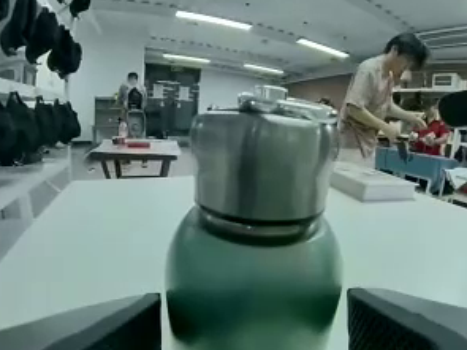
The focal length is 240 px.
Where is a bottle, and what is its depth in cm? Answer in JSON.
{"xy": [252, 260], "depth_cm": 5.9}
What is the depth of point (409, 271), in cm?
23.0
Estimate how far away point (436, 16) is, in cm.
265.4
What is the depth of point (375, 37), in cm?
383.8
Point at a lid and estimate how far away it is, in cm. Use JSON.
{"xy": [263, 155], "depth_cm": 5.6}
